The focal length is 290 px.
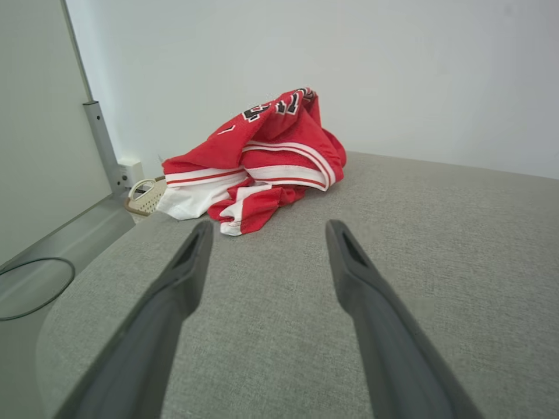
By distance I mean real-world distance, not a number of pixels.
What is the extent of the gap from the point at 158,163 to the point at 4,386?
2.031 ft

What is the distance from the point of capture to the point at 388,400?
6.3cm

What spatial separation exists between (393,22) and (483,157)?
0.314 m

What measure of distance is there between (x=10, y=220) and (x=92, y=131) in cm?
30.6

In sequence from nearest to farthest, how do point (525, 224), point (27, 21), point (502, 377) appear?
point (502, 377) < point (525, 224) < point (27, 21)

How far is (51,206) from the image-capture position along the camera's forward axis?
2.315 ft

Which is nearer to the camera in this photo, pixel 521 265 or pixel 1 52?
pixel 521 265

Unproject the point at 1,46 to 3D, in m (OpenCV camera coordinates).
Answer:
(-0.587, -0.346, 0.535)

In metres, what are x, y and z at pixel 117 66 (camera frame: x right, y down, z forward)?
(-0.451, -0.399, 0.755)

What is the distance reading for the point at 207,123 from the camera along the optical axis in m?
0.742

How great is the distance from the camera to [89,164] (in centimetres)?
78.5

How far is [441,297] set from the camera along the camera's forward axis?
8.80 inches

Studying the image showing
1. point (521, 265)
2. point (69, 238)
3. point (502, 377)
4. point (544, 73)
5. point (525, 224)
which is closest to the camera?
point (502, 377)

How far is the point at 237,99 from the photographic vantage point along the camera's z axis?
68.5 cm

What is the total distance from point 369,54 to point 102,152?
0.753 m

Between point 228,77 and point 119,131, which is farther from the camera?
point 119,131

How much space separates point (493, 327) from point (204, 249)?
217 millimetres

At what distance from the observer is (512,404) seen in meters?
0.168

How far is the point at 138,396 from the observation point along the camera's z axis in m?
0.055

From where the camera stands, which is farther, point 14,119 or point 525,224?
point 14,119

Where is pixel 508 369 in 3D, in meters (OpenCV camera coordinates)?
(0.144, 0.101, 0.183)

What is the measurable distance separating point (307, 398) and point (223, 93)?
669 millimetres

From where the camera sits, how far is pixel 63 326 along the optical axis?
0.234 metres
